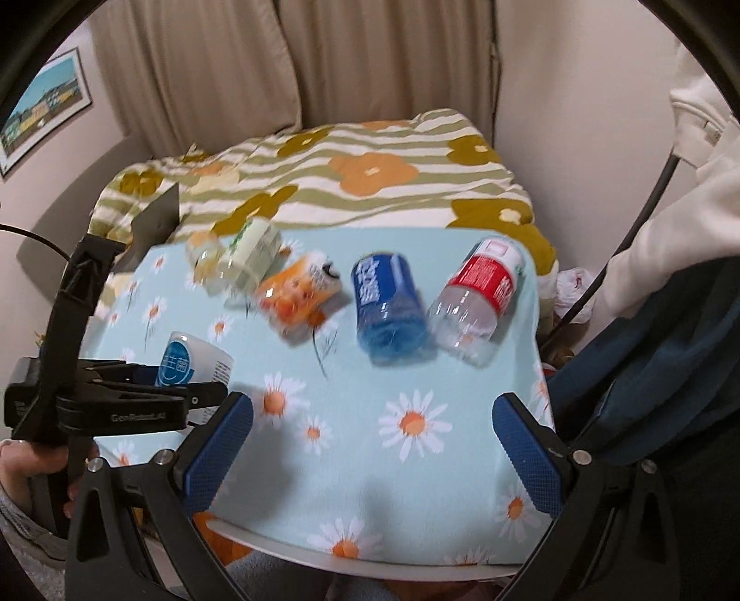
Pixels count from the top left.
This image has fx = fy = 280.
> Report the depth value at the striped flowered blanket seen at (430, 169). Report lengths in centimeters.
81.2 cm
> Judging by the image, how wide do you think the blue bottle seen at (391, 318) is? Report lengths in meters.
0.057 m
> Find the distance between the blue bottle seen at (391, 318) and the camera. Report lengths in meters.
0.239 m
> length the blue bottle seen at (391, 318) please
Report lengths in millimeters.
105 mm
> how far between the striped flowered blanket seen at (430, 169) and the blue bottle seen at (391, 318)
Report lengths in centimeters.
75.8 cm
